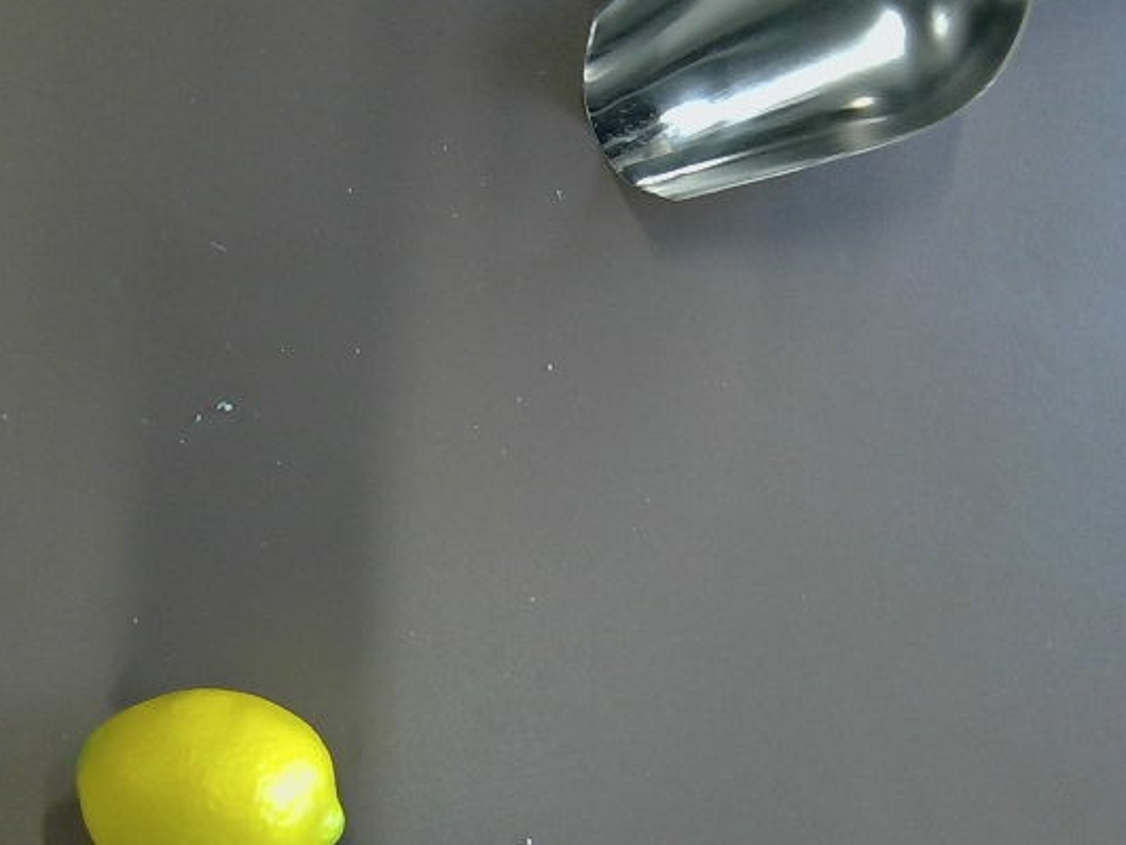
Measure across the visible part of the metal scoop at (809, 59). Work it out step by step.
True size ≈ 14.1 cm
Edges: (585, 59), (1006, 59)
Apparent size = 1006 - 585 = 421 px
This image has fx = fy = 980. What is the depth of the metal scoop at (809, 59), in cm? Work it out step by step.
Depth = focal length · true size / apparent size = 980 · 14.1 / 421 = 32.8 cm
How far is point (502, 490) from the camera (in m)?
0.361
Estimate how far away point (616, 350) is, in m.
0.359
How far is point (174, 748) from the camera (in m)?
0.317
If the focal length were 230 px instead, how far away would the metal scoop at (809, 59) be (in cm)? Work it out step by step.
Depth = focal length · true size / apparent size = 230 · 14.1 / 421 = 7.7 cm
